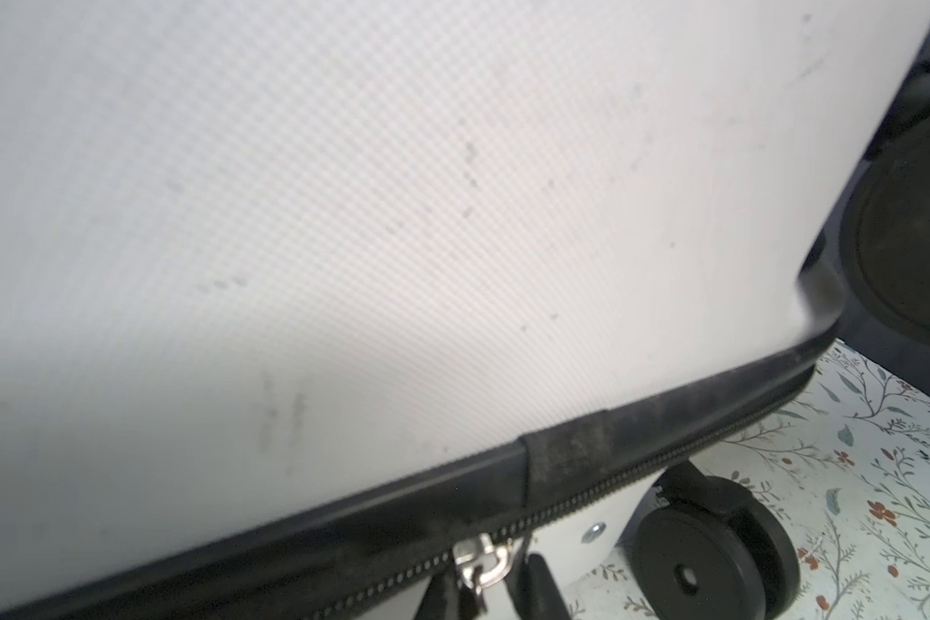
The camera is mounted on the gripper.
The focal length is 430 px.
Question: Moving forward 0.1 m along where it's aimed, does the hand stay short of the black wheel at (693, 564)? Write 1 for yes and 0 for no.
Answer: 0

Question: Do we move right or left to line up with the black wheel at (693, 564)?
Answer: right

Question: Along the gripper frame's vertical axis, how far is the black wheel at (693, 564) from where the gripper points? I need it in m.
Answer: 0.077 down

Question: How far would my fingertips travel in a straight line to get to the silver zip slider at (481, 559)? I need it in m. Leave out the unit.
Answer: 0.015

